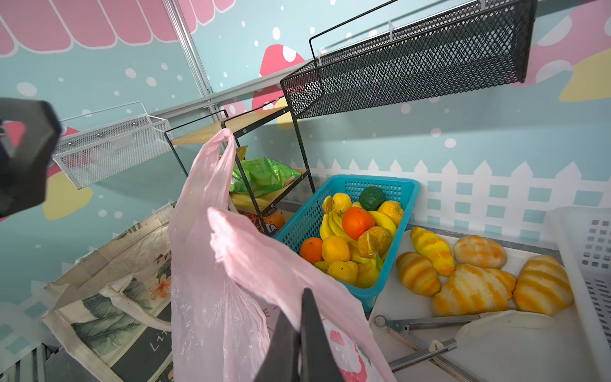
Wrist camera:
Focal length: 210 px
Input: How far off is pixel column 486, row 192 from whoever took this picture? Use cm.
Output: 48.0 cm
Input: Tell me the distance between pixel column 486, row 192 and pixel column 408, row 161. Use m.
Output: 0.173 m
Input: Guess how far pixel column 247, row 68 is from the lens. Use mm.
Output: 715 mm
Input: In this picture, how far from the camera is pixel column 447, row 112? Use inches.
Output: 17.9 in
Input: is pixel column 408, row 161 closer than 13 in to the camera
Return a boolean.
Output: false
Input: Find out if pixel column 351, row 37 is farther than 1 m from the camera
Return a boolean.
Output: false
